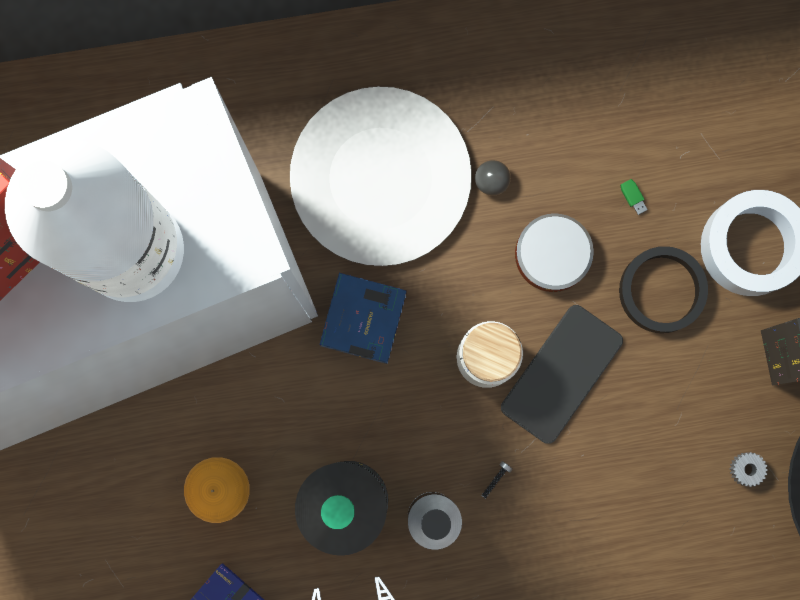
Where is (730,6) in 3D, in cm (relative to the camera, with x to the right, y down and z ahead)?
(37.9, -33.7, 172.2)

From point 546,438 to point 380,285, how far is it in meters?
0.250

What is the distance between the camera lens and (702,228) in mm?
1696

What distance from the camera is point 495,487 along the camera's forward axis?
1.667 meters

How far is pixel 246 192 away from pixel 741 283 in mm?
640

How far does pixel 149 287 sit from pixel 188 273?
5.7 cm

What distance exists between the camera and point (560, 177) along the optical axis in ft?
5.583

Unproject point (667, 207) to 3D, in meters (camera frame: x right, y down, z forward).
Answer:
(0.303, -0.105, 1.699)

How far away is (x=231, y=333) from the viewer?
4.870ft

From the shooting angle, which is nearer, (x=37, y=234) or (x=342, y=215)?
(x=37, y=234)

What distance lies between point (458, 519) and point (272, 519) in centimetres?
23.7

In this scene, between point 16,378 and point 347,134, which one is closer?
point 16,378

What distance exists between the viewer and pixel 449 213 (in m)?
1.682

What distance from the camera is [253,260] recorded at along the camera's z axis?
1246 mm

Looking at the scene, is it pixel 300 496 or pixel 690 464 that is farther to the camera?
pixel 690 464

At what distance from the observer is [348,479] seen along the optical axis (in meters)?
1.410

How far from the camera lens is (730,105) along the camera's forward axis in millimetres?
1710

